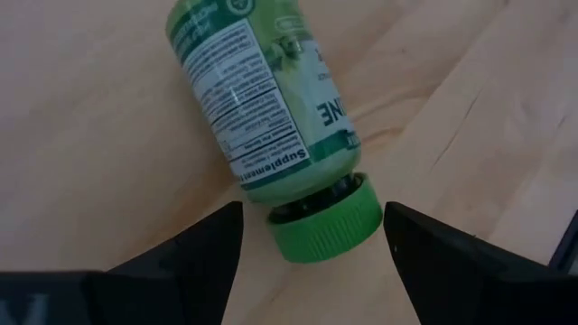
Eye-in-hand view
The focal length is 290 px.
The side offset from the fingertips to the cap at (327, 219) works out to 0.2 cm to the right.
